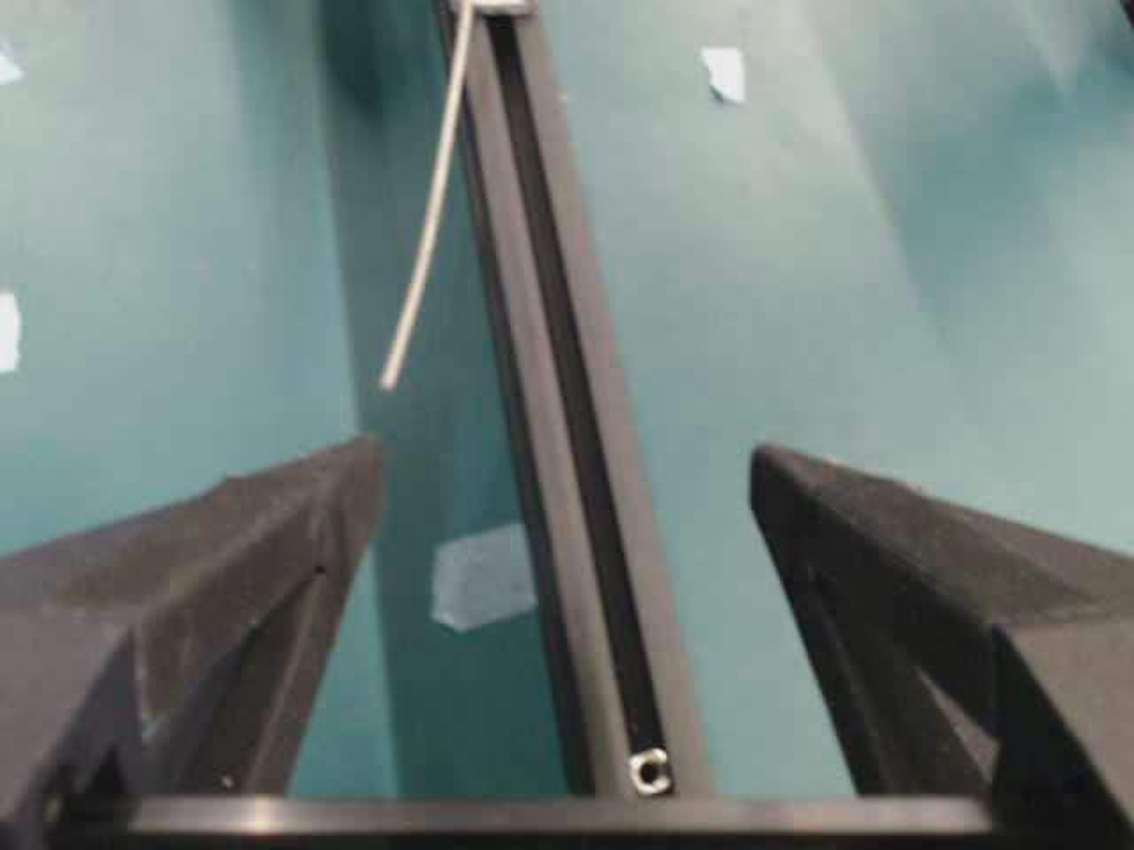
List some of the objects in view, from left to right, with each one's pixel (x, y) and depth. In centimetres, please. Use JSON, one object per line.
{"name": "white tape piece", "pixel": [486, 578], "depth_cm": 22.9}
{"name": "white tape piece", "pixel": [727, 68], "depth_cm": 30.3}

